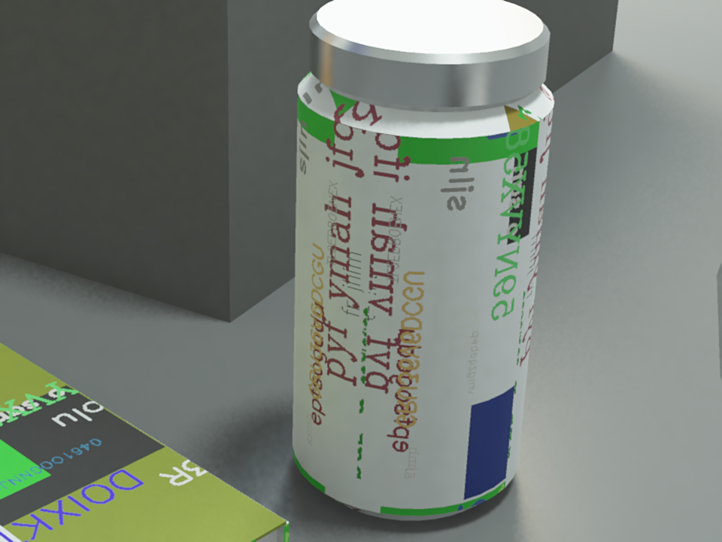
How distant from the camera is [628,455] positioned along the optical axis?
0.436 meters

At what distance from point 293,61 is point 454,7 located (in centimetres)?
13.2

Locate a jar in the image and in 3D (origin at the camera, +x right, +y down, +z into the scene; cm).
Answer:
(417, 250), at (1.4, -0.5, 35.8)

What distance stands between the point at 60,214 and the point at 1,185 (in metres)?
0.029

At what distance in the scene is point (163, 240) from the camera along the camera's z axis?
506 mm

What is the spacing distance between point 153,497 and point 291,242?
0.172 metres

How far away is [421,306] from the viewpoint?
365mm

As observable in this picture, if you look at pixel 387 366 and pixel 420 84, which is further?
pixel 387 366

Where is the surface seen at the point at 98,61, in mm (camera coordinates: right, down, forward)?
(-92, -73, 490)

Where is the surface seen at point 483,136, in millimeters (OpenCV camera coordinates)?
(30, -33, 347)

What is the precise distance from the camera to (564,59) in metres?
0.752

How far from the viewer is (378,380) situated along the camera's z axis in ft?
1.236

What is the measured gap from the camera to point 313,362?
38.9 cm

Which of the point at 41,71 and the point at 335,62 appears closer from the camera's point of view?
the point at 335,62

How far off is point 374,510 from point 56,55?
0.210 metres

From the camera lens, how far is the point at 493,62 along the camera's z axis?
1.124ft

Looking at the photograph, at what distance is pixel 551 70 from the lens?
738mm

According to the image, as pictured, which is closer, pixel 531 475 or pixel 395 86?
pixel 395 86
